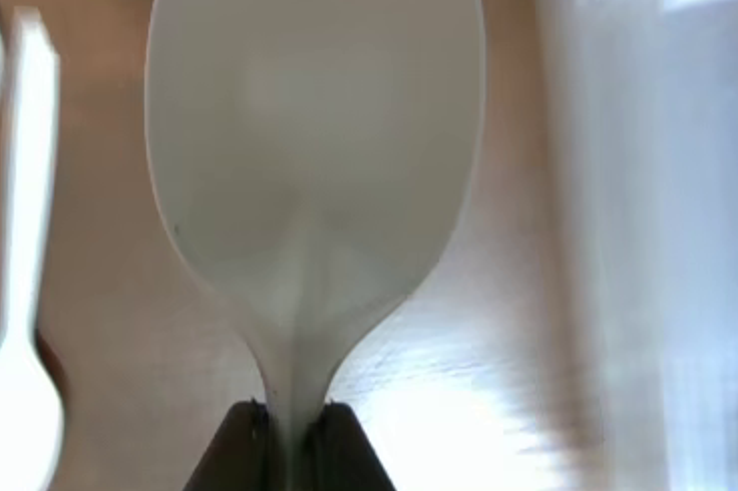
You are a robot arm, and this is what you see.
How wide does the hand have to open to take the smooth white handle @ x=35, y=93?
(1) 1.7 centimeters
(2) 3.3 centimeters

1

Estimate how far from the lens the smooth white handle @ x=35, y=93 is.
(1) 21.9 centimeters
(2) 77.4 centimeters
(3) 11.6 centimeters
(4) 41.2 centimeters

1

